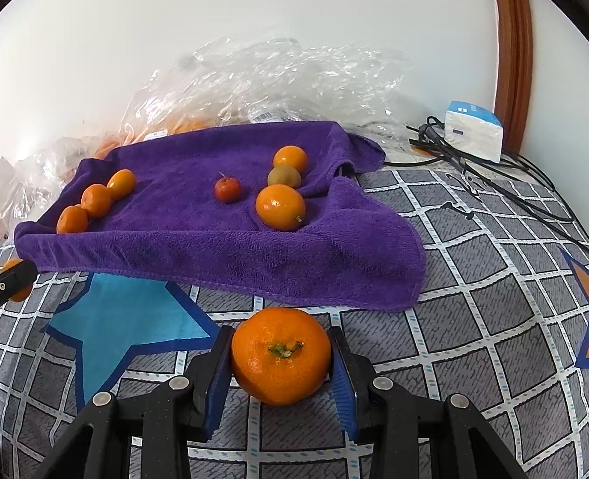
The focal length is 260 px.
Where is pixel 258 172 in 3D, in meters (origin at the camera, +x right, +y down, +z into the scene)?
(-0.036, -0.069, 0.262)

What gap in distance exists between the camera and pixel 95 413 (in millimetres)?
47

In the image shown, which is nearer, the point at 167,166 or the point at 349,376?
the point at 349,376

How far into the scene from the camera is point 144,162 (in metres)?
0.319

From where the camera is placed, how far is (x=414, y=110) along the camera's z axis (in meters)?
0.415

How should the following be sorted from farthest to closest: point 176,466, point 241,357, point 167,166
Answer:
point 167,166 > point 241,357 > point 176,466

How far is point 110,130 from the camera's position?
0.423 meters

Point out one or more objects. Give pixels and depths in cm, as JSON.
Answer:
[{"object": "mandarin", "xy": [281, 356], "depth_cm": 8.8}]

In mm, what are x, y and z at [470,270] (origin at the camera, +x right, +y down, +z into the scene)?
(118, 18, 148)

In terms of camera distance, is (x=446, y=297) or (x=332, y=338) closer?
(x=332, y=338)

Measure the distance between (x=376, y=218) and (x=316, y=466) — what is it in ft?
0.406

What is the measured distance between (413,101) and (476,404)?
0.479 m

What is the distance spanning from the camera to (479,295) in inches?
5.24

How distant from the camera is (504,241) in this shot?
6.54 inches

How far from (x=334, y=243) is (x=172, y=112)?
385 millimetres

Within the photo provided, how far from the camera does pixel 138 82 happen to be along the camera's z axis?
0.371 metres

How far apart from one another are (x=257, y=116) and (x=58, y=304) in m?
0.311

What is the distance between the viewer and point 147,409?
0.179 ft
